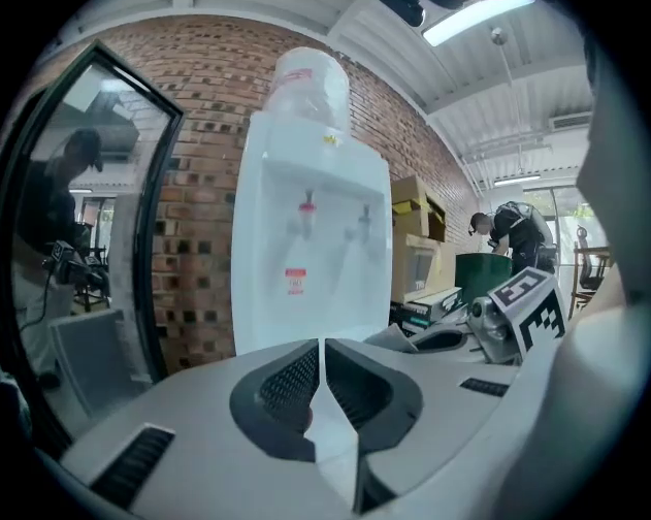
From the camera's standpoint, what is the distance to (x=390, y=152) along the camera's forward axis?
37.48 inches

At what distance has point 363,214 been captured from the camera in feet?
0.979

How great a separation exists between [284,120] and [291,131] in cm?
2.6

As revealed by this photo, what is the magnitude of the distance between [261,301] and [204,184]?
1.684ft

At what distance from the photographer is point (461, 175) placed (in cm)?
224.0

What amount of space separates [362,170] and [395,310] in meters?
0.505

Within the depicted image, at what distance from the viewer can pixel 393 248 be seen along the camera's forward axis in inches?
18.98

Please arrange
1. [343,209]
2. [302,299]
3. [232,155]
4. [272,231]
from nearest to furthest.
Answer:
[272,231]
[302,299]
[343,209]
[232,155]

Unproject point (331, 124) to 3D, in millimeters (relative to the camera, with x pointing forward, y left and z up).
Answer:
(317, -16, 343)

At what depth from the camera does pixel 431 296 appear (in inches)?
20.91

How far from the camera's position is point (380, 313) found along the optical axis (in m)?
0.305

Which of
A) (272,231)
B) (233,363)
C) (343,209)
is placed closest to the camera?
(233,363)

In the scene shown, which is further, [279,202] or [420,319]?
[420,319]

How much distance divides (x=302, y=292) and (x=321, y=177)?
0.190 metres

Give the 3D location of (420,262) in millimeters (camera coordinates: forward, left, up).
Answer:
(503, -337, -10)

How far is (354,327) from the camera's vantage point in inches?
11.73

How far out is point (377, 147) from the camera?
0.874 m

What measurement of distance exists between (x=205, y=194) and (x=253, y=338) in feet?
1.719

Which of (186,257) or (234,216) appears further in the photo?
(186,257)

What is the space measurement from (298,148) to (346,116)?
0.999ft

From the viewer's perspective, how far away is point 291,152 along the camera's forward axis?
207 mm

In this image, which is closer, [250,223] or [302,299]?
[250,223]

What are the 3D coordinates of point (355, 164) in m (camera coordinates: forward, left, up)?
(0.258, -0.056, 0.177)
